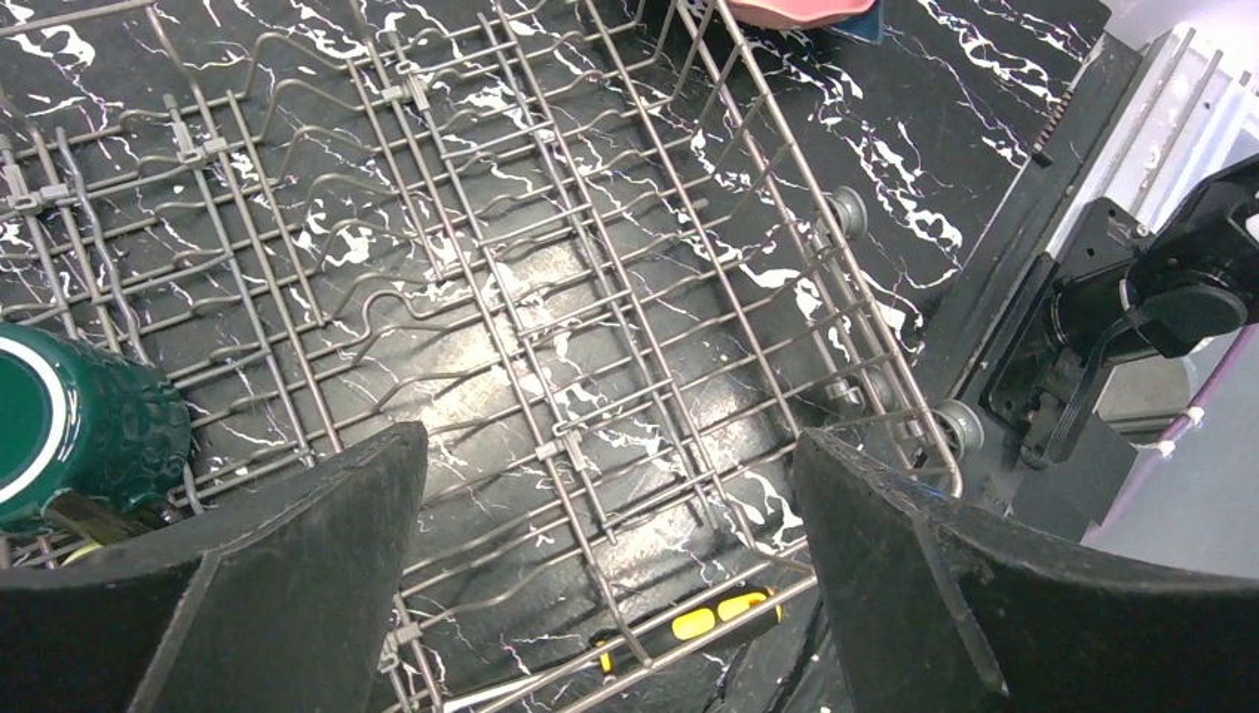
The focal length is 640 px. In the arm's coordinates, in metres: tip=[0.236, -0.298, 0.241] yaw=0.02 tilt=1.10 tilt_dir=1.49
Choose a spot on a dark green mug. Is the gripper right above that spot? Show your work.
Dark green mug: pixel (94, 409)
Spot straight below the gripper: (535, 477)
Error right in the picture ≈ -0.180 m
Error up in the picture ≈ 0.021 m
Picture right, in the arm's axes = (cos(yaw), sin(yaw)) = (cos(0.02), sin(0.02)) = (1.000, 0.020)
Picture up, in the arm's axes = (-sin(yaw), cos(yaw)) = (-0.020, 1.000)
Move = error right × picture right + error up × picture up = -0.180 × (1.000, 0.020) + 0.021 × (-0.020, 1.000) = (-0.180, 0.017) m
Target = tip + move = (0.236, -0.298) + (-0.180, 0.017) = (0.056, -0.281) m
Length of the move = √((-0.180)² + 0.017²) = 0.181 m
Lined up (within 0.02 m)? 0.181 ≥ 0.02, so no
